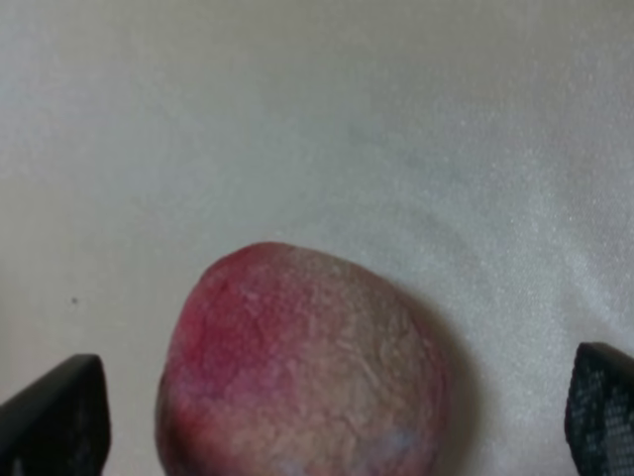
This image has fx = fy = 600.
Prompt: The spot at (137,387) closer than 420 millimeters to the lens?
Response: yep

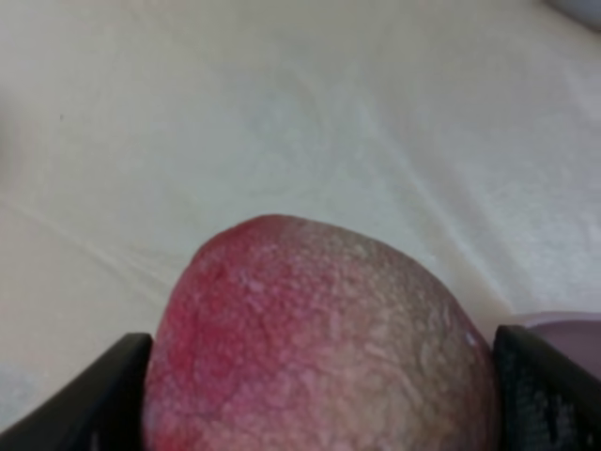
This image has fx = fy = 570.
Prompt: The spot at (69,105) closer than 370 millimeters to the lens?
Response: yep

